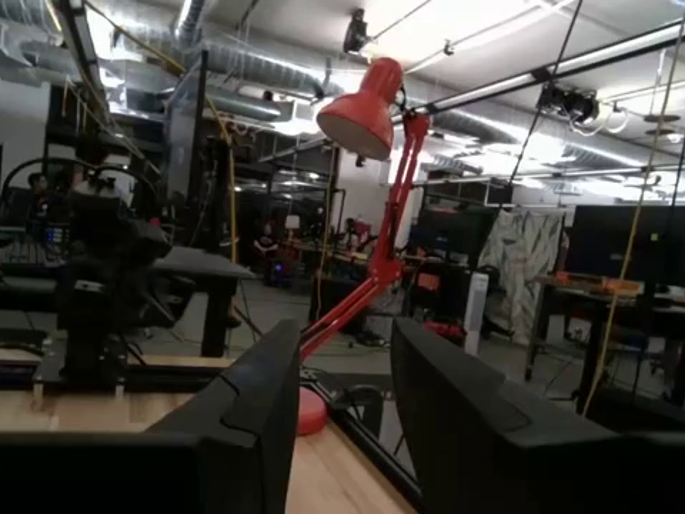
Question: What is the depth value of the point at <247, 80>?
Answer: 114.4 in

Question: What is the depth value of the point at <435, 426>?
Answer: 3.2 in

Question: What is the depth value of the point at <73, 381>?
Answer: 24.6 in

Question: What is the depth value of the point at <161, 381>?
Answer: 27.6 in

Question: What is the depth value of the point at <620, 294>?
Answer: 63.6 in

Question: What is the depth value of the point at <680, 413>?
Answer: 55.3 in

